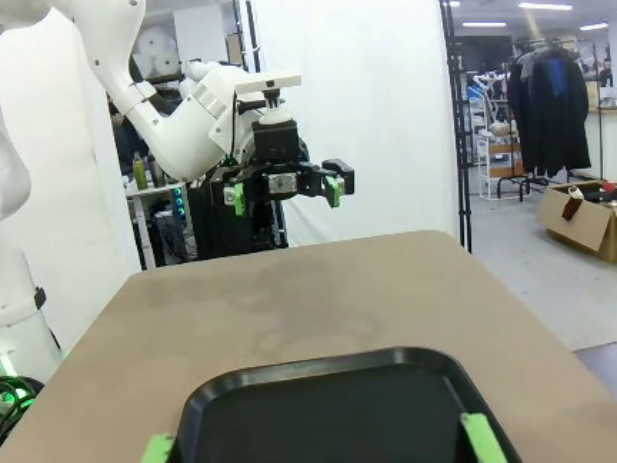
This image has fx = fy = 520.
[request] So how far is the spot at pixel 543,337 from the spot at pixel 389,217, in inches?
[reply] ~49.1 inches
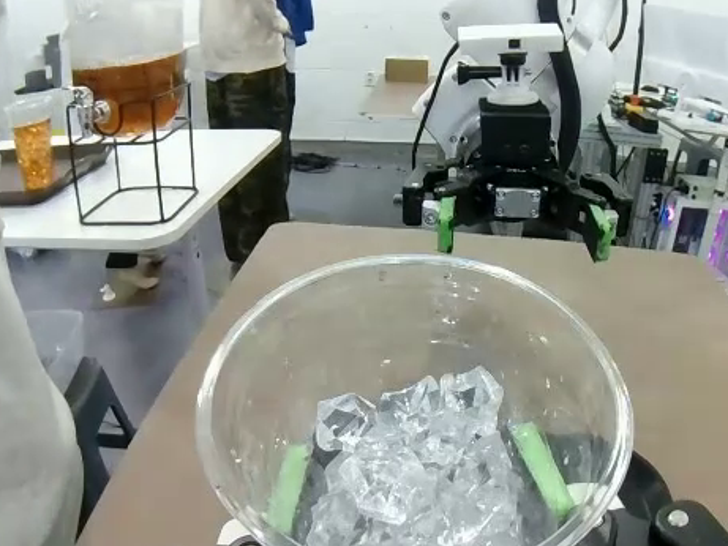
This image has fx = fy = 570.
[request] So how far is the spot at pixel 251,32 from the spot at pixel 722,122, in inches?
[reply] ~72.0 inches
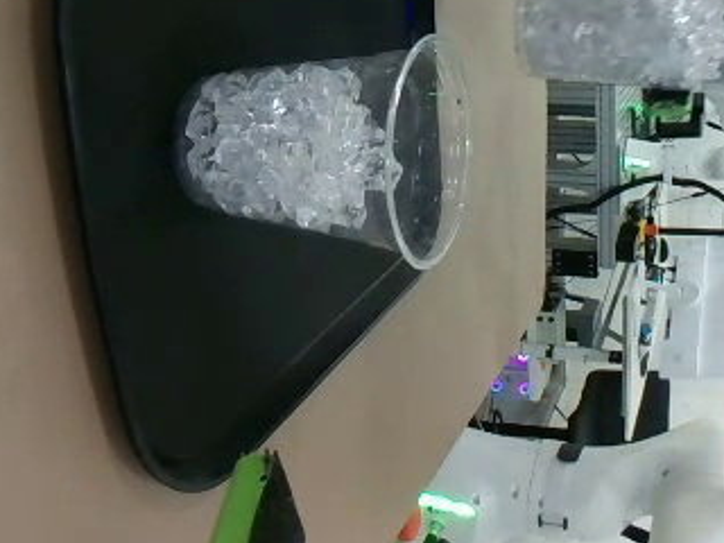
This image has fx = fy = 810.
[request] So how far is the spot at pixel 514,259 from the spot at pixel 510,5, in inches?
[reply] ~10.4 inches
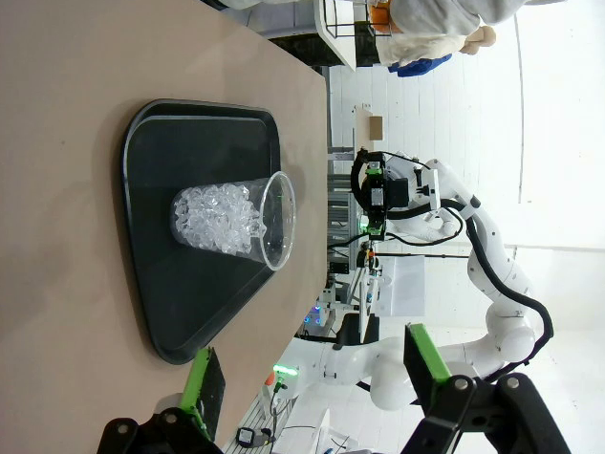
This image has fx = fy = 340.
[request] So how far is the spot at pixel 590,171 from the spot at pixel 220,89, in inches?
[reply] ~148.2 inches
